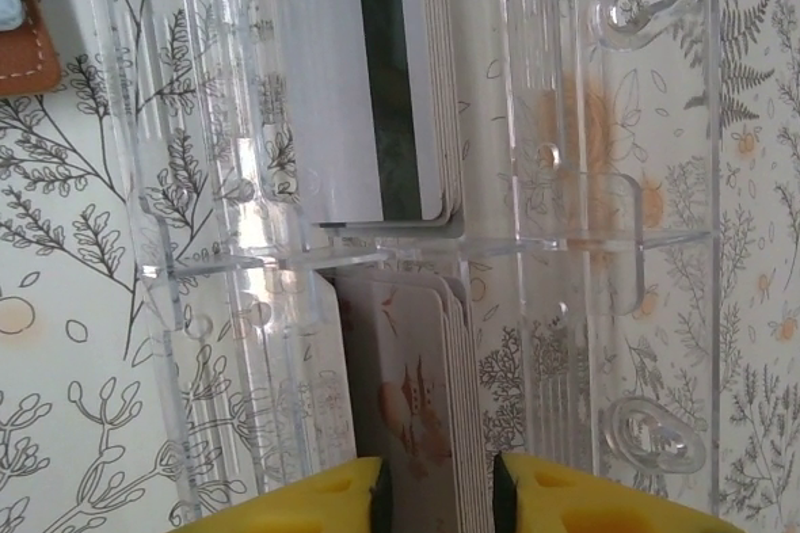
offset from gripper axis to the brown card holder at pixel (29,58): 0.09m left, then 0.07m up
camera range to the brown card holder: 0.11m
